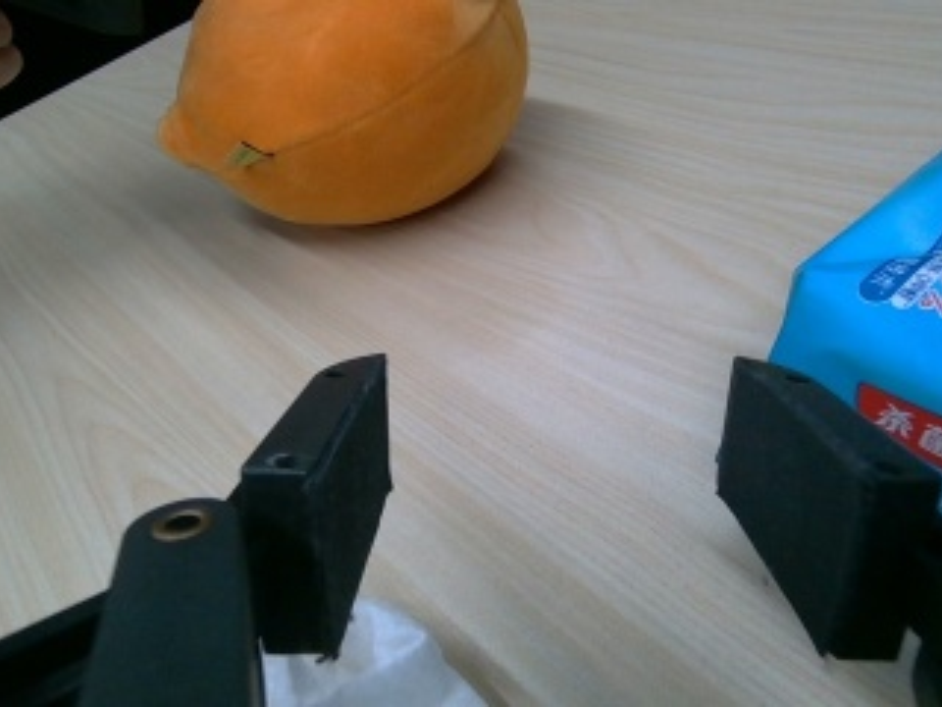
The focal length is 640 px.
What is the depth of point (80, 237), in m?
0.341
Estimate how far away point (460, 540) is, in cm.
17.4
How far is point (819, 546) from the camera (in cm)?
7.7
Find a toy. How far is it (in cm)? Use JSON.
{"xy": [345, 110], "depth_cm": 22.1}
